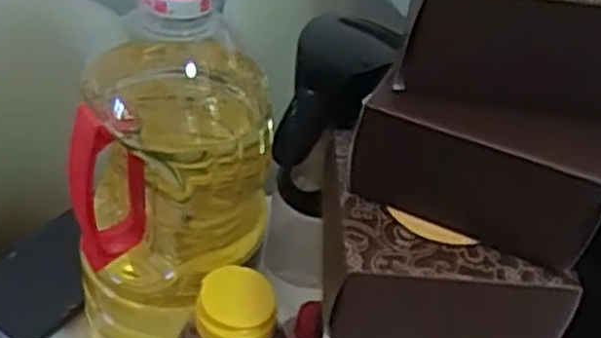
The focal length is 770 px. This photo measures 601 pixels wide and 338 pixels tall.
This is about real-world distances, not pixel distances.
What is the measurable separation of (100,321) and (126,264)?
0.214 feet

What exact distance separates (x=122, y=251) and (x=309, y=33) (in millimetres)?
156

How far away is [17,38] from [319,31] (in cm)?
48.6

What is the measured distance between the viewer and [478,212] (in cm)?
31.4

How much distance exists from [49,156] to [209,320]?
61.7 centimetres

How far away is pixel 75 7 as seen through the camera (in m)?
0.744

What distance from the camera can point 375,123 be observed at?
0.309 meters

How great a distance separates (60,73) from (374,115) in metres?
0.603

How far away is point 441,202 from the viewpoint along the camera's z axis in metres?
0.318

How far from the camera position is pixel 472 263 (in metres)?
0.308

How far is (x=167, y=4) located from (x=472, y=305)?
0.578 ft

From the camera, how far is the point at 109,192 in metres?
0.471

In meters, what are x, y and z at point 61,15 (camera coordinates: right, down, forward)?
(-0.239, -0.155, 0.748)

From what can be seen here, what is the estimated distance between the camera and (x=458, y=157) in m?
0.309

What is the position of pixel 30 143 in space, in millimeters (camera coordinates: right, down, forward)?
(-328, -31, 902)

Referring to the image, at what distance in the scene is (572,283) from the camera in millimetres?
307

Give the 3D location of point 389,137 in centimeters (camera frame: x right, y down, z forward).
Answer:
(3.3, -1.2, 31.1)

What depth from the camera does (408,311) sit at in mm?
314
